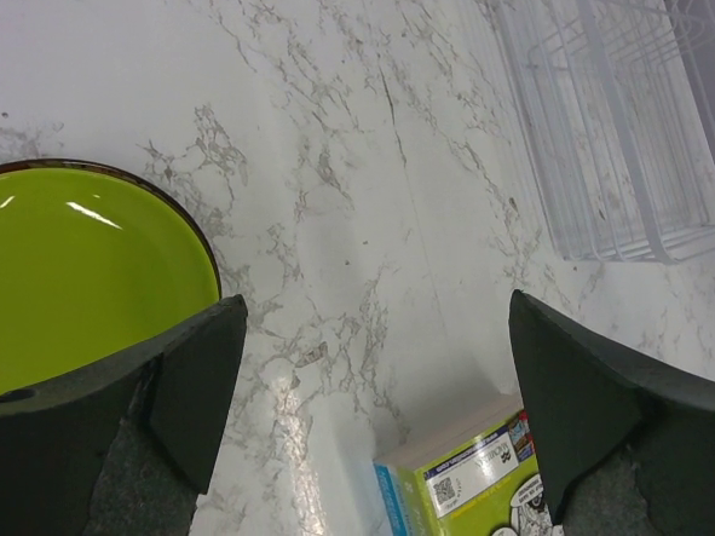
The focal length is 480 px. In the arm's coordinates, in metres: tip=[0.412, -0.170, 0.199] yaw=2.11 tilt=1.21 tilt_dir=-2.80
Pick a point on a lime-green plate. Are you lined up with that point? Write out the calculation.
Lime-green plate: at (101, 263)
Spot straight below the gripper: (247, 347)
Error right in the image ≈ -0.088 m
Error up in the image ≈ 0.043 m
Image right, in the arm's axes = (cos(yaw), sin(yaw)) = (cos(2.11), sin(2.11)) = (-0.513, 0.858)
Image up, in the arm's axes = (-sin(yaw), cos(yaw)) = (-0.858, -0.513)
Move = error right · image right + error up · image up = -0.088 · (-0.513, 0.858) + 0.043 · (-0.858, -0.513) = (0.008, -0.098) m
New position = tip + move = (0.412, -0.170) + (0.008, -0.098) = (0.420, -0.268) m
Distance to move = √(0.008² + (-0.098)²) = 0.098 m
Lined up (within 0.02 m)? 0.098 ≥ 0.02, so no
